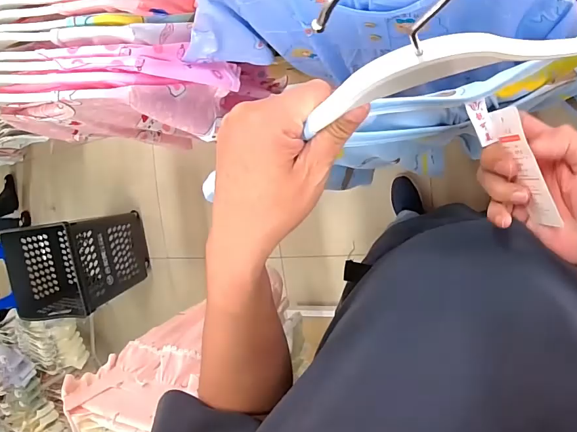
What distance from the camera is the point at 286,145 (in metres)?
0.233

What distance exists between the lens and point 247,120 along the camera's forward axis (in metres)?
0.234

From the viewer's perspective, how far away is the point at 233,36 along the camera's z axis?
21.34 inches

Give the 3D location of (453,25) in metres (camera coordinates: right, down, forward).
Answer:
(0.181, -0.223, 0.402)

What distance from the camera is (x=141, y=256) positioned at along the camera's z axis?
1.719 metres

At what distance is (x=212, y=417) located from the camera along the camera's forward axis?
0.312 m

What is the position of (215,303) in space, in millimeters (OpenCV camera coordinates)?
(-56, 63, 292)

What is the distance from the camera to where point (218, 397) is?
32.2cm

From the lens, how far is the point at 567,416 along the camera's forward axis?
155 millimetres

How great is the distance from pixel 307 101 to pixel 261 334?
174mm

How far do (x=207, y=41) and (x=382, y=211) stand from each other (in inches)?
36.42

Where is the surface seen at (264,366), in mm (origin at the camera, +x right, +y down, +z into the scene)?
(-25, 121, 312)

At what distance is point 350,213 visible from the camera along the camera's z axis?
1385mm

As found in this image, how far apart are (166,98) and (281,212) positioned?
0.399m

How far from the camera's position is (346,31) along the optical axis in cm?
47.0
